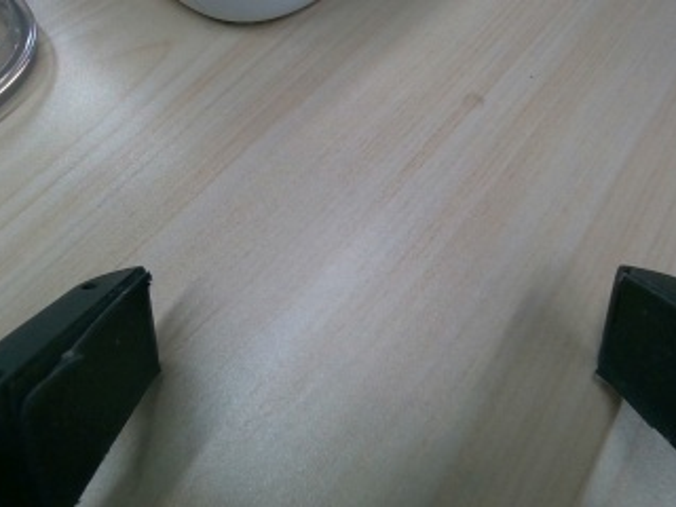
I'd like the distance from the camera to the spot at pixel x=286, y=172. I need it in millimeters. 118 mm, roughly.
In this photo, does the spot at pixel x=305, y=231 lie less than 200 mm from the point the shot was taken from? yes
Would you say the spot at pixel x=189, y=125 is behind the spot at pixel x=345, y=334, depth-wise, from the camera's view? yes
